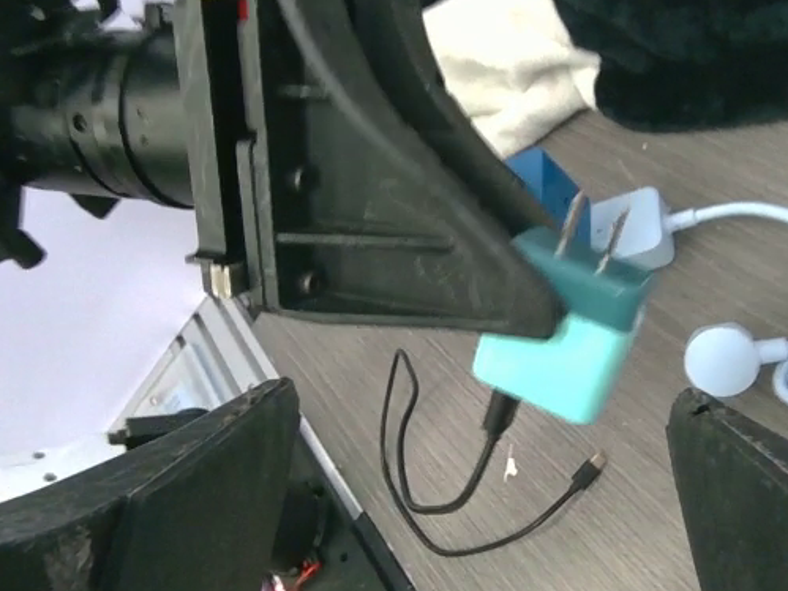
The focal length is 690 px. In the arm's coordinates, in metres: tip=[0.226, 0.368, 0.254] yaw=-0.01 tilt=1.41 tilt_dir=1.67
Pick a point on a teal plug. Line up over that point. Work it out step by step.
Teal plug: at (555, 373)
Going straight down, the gripper lands at: (764, 561)
Error right in the picture ≈ -0.001 m
Error up in the picture ≈ 0.021 m
Picture right, in the arm's axes = (cos(yaw), sin(yaw)) = (cos(-0.01), sin(-0.01)) = (1.000, -0.010)
Picture up, in the arm's axes = (-sin(yaw), cos(yaw)) = (0.010, 1.000)
Move = error right × picture right + error up × picture up = -0.001 × (1.000, -0.010) + 0.021 × (0.010, 1.000) = (-0.001, 0.021) m
Target = tip + move = (0.226, 0.368) + (-0.001, 0.021) = (0.225, 0.389) m
Length of the move = √((-0.001)² + 0.021²) = 0.021 m
Lined up before the move (within 0.02 m)? 0.021 ≥ 0.02, so no
